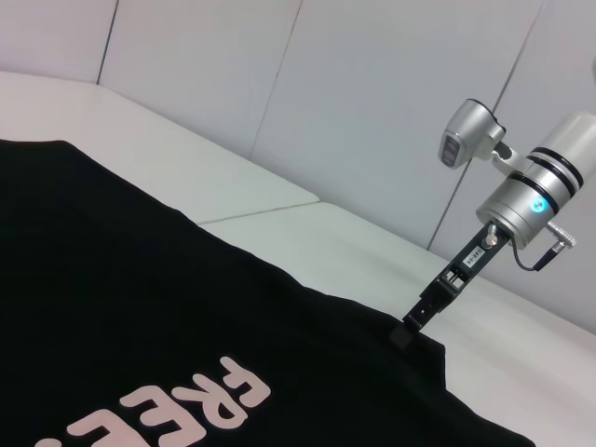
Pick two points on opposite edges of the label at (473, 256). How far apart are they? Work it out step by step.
Real size ≈ 2.0 cm
Opposite edges: (466, 264), (481, 249)
Size in the image = √((481 − 466)² + (264 − 249)²) = 21 px
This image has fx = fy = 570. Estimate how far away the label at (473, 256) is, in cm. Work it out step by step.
Depth = focal length × real size / size in the image = 570 × 2.0 / 21 = 54.3 cm
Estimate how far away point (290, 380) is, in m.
0.42
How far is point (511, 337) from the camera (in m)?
0.68
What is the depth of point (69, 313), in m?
0.41
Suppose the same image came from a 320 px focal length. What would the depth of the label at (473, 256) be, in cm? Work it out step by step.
Depth = focal length × real size / size in the image = 320 × 2.0 / 21 = 30.5 cm
